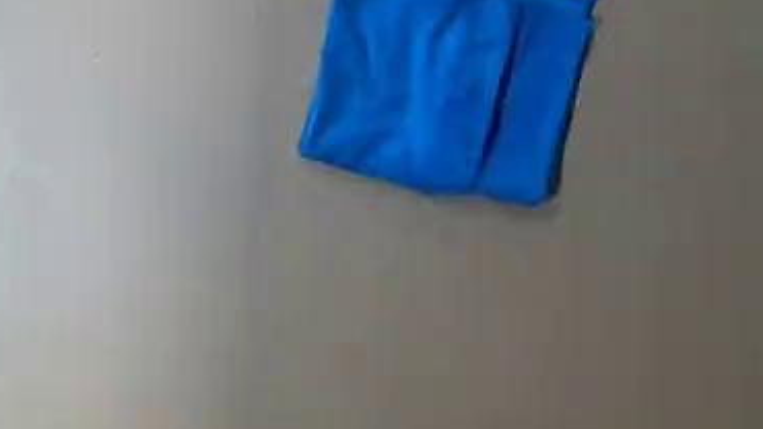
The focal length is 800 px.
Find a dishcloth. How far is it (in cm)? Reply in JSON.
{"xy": [448, 73], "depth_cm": 52.8}
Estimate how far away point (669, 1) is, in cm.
52.1
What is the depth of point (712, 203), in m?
0.545
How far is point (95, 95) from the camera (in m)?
0.556
